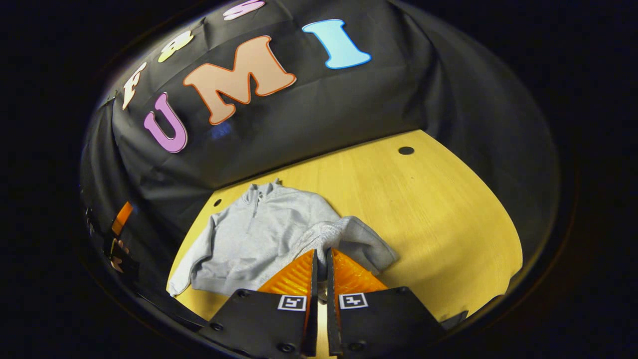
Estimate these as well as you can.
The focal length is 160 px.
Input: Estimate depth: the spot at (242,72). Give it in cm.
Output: Approximately 38.6cm.
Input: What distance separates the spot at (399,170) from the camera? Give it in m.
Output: Approximately 0.415m.
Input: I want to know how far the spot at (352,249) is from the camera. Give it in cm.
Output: Approximately 17.4cm.
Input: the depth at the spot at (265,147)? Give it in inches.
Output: Approximately 24.0in.
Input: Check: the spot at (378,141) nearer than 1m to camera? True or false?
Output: True.
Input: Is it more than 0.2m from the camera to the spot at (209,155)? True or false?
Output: True.
